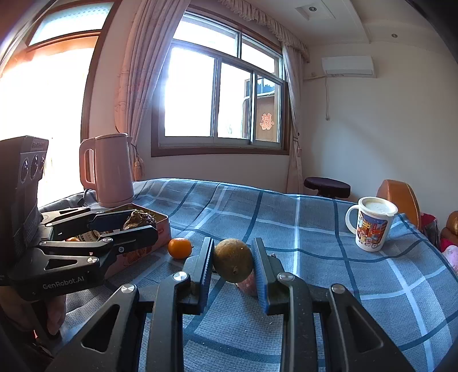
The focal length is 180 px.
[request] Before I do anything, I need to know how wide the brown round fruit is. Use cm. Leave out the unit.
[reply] 2.5
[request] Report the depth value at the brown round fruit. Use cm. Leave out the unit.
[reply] 9.8
